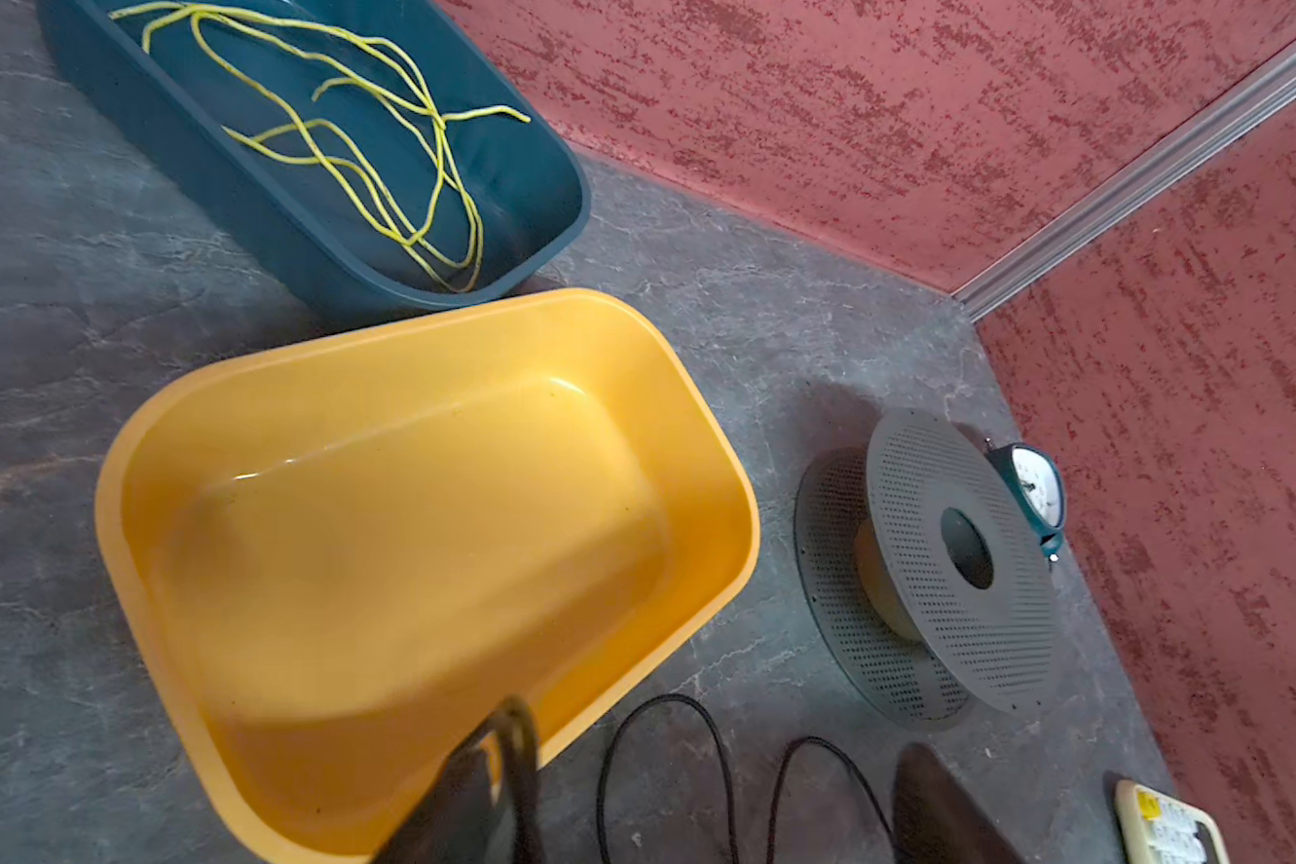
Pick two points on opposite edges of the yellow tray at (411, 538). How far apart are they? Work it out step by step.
Real size: about 24.4 cm
Edge pixels: (157, 692), (691, 377)
Apparent size = sqrt((691 - 157)^2 + (692 - 377)^2) = 620 px
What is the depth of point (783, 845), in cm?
34.0
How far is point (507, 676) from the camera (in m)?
0.291
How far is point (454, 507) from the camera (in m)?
0.311
